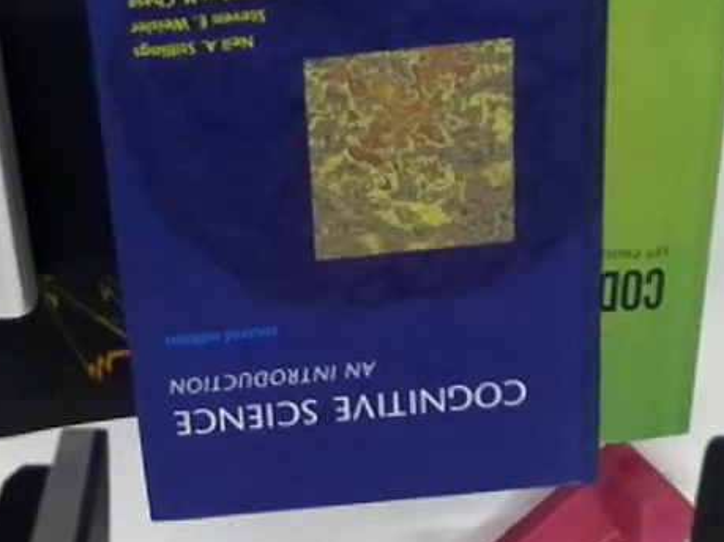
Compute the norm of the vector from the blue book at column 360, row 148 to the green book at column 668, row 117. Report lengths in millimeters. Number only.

134

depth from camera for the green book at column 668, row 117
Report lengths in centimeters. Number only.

46.2

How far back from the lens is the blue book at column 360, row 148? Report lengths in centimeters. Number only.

40.7

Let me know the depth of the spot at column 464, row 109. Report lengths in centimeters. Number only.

41.0

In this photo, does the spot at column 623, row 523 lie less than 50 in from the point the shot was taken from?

Yes.

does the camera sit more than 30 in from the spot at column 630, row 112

No.

